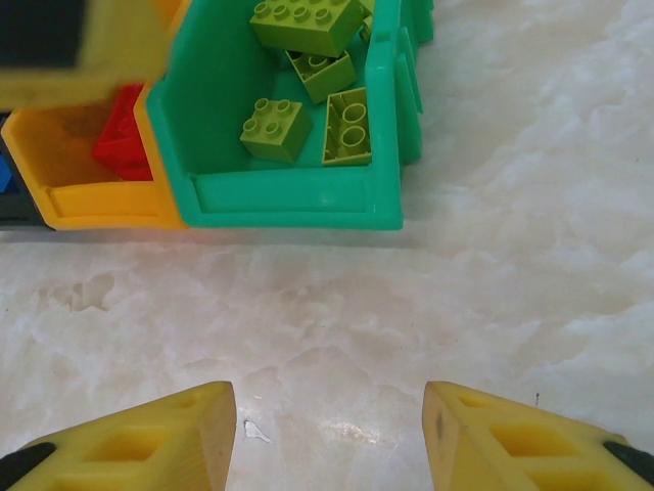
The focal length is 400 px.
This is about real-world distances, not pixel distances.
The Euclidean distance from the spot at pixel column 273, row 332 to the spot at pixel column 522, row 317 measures 11.8 centimeters.
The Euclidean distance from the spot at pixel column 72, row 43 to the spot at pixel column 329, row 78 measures 17.0 centimeters.
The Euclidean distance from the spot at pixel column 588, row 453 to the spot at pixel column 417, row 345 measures 11.9 centimeters.
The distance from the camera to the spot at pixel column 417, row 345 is 17.9 centimeters.
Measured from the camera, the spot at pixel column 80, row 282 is 28.3 centimeters away.
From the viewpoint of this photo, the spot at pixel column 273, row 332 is 20.9 centimeters away.
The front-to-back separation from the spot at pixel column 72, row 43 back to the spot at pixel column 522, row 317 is 7.1 centimeters.
